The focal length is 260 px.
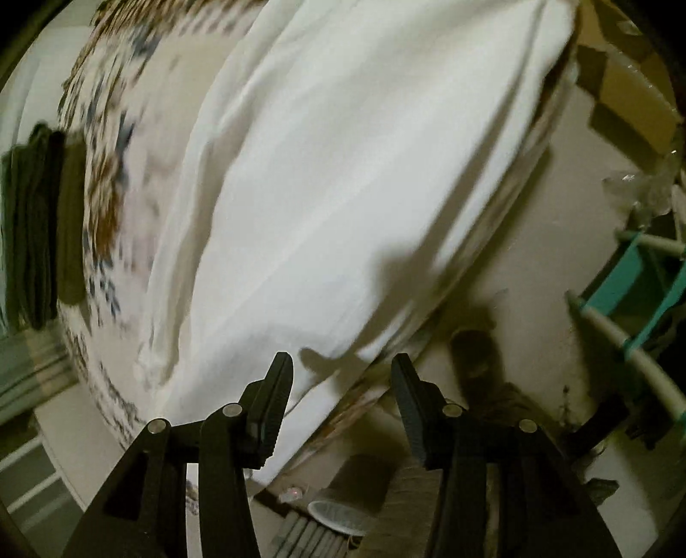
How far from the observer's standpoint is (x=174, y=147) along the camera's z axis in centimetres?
18.5

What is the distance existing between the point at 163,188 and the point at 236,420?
0.241m

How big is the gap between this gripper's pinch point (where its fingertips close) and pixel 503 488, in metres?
0.095

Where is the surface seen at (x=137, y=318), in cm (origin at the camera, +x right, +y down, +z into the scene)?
(-30.0, 4.0, 30.0)

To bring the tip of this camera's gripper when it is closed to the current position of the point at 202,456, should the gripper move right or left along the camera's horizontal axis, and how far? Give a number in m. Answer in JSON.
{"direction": "left", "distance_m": 0.038}

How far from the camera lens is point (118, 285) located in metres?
0.293

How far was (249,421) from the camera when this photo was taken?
7.2 centimetres

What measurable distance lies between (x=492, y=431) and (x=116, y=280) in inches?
17.84

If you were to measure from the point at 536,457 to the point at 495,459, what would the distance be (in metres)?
0.013

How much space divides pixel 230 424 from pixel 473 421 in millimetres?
74

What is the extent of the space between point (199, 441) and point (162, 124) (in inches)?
11.32

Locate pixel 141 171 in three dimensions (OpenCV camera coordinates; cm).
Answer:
(-22.2, -13.2, 20.6)

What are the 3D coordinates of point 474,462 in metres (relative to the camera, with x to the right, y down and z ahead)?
(0.034, 0.044, 0.051)

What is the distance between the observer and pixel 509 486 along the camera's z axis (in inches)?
1.84

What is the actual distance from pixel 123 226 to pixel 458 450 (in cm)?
38.2

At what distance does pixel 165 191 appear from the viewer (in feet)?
0.663

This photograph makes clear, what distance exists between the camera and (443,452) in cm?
6.2

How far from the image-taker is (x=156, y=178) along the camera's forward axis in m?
0.201

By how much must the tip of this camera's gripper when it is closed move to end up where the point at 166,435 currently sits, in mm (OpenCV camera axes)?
(-54, 7, -72)

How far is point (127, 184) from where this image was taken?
21.8 cm

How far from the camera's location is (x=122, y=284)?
28.7cm
